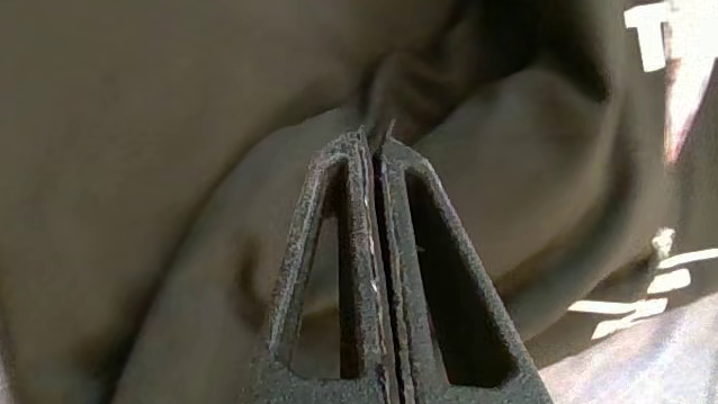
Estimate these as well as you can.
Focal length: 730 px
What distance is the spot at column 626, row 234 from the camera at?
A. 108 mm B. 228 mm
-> B.
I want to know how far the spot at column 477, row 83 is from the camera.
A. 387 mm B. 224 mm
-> B.
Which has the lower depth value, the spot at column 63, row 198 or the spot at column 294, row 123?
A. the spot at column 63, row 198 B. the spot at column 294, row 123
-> A.
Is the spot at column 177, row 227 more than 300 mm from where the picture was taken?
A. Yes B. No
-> B.
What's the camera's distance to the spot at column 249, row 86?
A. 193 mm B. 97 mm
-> A.
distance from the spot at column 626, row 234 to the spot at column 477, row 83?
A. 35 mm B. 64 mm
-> B.
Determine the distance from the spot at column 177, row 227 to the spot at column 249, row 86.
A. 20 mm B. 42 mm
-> B.
